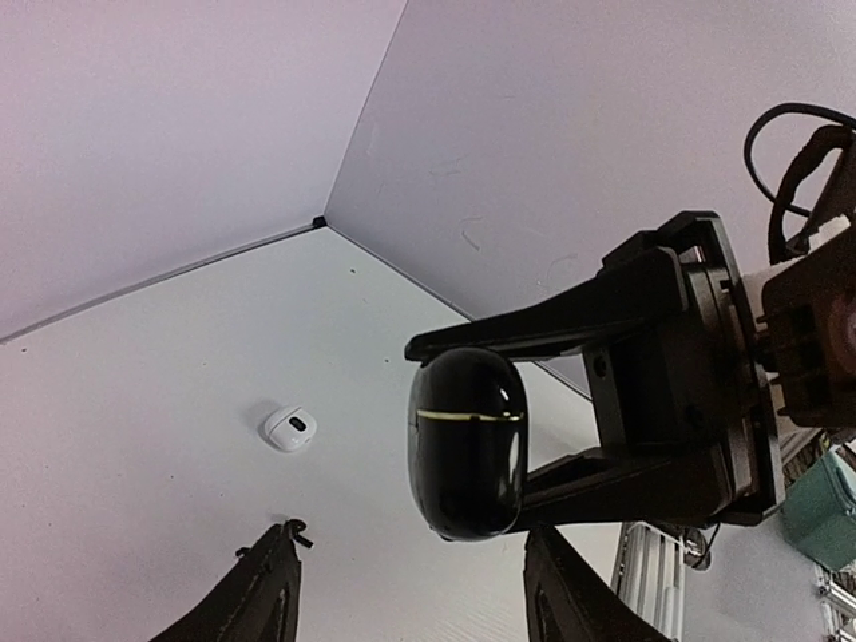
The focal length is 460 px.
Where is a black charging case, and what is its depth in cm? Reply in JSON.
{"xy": [466, 442], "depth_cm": 9.2}
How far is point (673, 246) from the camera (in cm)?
13.1
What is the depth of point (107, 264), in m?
0.494
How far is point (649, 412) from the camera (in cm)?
13.6
